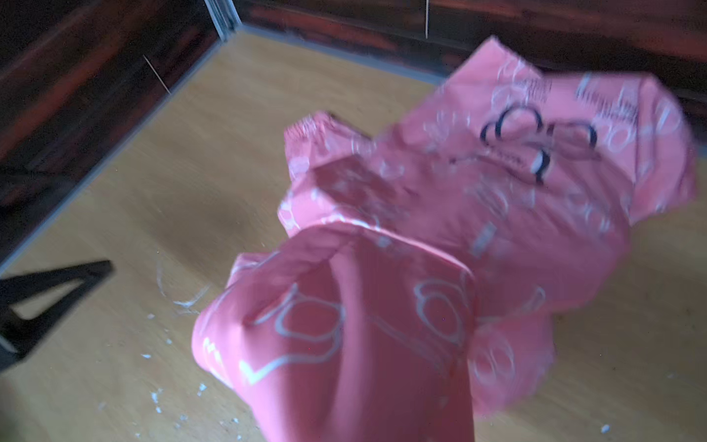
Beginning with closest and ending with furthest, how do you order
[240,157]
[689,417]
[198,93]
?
[689,417]
[240,157]
[198,93]

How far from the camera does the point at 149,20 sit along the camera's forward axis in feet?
1.861

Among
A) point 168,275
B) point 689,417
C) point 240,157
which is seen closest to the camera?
point 689,417

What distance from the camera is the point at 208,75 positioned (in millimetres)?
614

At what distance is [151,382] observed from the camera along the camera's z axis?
352mm

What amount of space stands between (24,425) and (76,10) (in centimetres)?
55.1

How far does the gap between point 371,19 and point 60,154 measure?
573 millimetres

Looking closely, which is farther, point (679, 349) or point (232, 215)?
point (232, 215)

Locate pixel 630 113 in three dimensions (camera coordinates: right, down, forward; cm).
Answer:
(26.2, -9.5, 35.6)

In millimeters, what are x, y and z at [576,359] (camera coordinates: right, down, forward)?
(202, 120, 330)

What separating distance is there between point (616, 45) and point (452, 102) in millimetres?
168

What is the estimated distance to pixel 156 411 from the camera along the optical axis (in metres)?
0.337

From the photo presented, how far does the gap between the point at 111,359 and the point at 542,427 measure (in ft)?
1.518

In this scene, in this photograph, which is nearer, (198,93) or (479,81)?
(479,81)

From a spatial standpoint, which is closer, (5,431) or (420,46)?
(5,431)

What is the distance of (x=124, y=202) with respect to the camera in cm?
48.3

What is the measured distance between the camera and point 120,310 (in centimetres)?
39.8

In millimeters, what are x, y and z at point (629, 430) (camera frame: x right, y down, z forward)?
(227, 164, 302)

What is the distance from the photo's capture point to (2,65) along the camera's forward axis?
43.0 cm

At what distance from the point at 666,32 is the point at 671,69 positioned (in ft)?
0.134

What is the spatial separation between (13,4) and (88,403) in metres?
0.513

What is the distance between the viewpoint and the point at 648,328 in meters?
0.338

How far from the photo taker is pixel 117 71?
558mm
